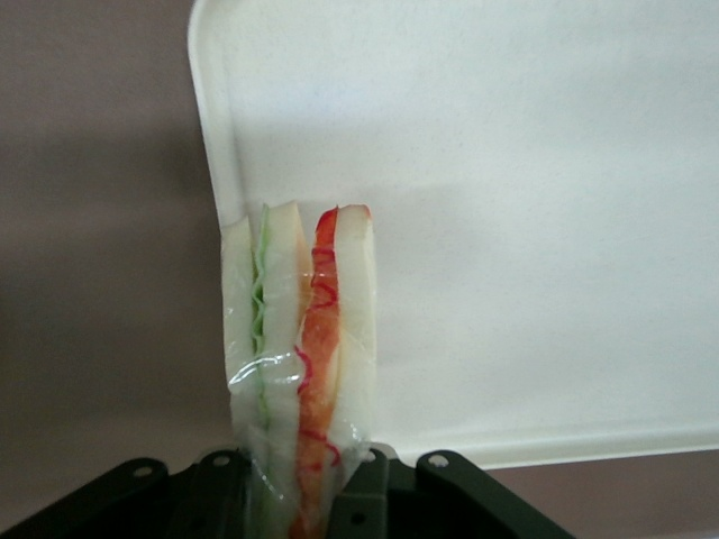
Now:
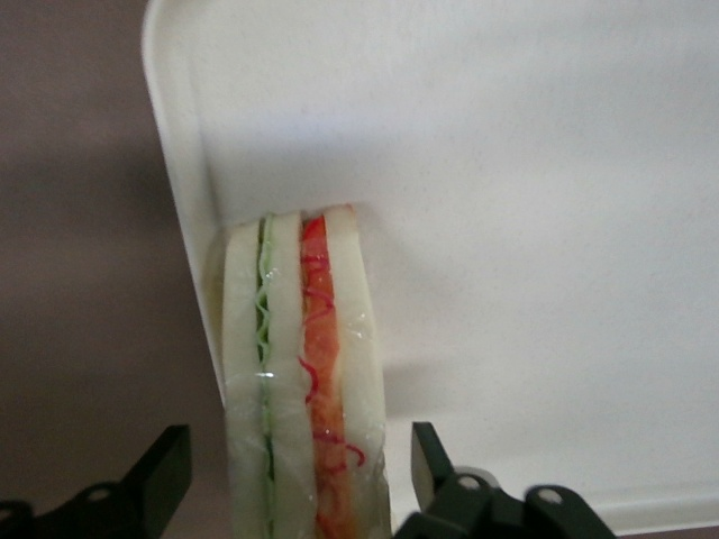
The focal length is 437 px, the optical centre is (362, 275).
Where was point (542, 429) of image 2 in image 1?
[507, 370]
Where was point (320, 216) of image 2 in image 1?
moved
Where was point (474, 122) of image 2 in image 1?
[456, 107]
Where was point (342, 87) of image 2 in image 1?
[348, 74]
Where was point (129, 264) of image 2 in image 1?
[166, 217]
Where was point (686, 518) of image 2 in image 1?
[624, 448]
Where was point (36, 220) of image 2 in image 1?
[90, 178]
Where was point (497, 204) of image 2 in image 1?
[473, 176]
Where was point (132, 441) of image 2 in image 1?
[161, 371]
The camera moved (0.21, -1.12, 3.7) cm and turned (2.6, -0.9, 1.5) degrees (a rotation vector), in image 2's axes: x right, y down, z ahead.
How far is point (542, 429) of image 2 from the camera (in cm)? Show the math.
Match in image 1: (507, 370)
Lens distortion: small
With the camera's turn undone = (507, 370) rotated by (-2.6, 0.9, -1.5) degrees = (519, 388)
Disparity in y = 388 - 429 = -41 px
Pixels from centre = 388 - 275 = 113 px
Depth = (focal length · move down - pixels from centre · move ahead) / disparity = (437 · (-1.12) - 113 · 3.7) / (-41) = (-489.44 - 418.1) / (-41) = -907.54 / (-41) = 22.1 cm
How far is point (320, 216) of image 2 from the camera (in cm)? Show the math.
Match in image 1: it moved, so can't triangulate
Estimated depth ≈ 16.8 cm
